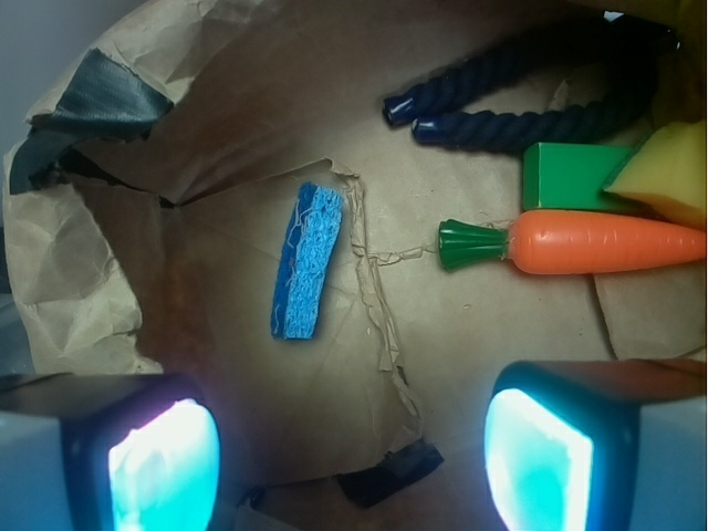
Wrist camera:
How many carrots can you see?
One

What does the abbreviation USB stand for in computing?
Universal Serial Bus

What's the camera's distance to the blue sponge at (306,262)? (in millimeters)
It's 160 mm away.

distance from camera to the yellow foam wedge at (669,166)? (in millimeters)
Depth: 130 mm.

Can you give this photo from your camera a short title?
Assorted objects in a paper bag

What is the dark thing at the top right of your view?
It's a dark blue, twisted, rope-like object bent into a loop.

Could you estimate how far the orange carrot at (603,242) is from the camera? (in millimeters)
Close to 149 mm.

